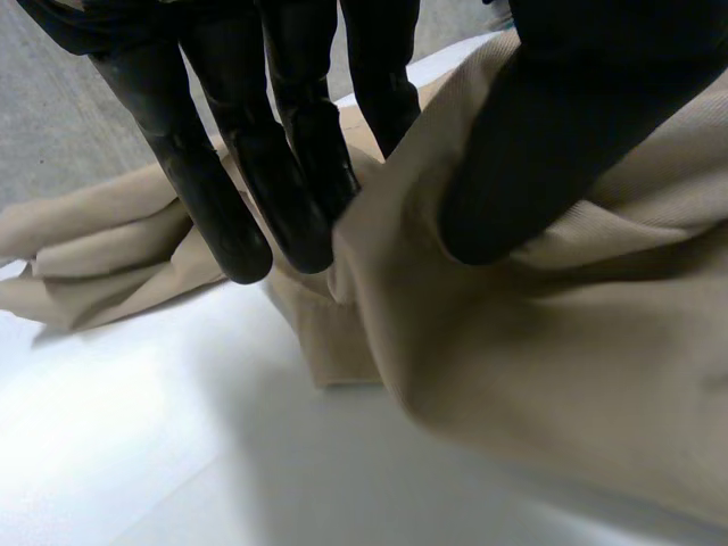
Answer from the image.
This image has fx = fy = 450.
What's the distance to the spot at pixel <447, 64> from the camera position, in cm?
Roughly 66.5cm
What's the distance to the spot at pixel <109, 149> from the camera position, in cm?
Roughly 57.3cm
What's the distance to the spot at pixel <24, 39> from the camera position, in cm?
Roughly 49.9cm
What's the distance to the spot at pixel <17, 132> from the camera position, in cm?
Roughly 51.6cm
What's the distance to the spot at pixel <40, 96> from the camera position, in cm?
Roughly 51.9cm
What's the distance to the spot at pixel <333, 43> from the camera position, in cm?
Roughly 71.0cm
